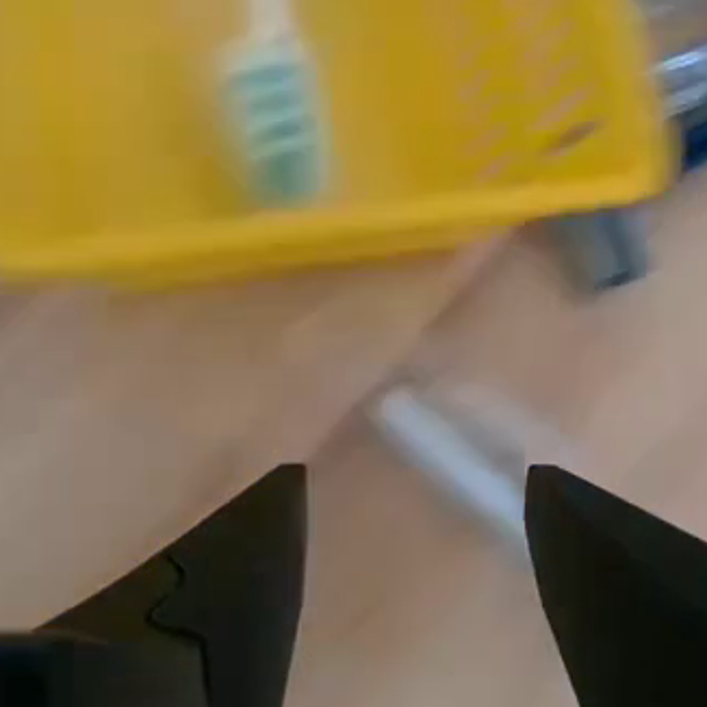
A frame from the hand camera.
* **end-effector offset to the toothbrush at (272, 100):** Left 2.7 centimetres, up 6.0 centimetres, forward 4.7 centimetres
* **left/right shift for the yellow basket at (489, 98):** Right 1.8 centimetres
* **the yellow basket at (489, 98) forward separation from the fingertips along the gripper's axis:** 6.8 centimetres
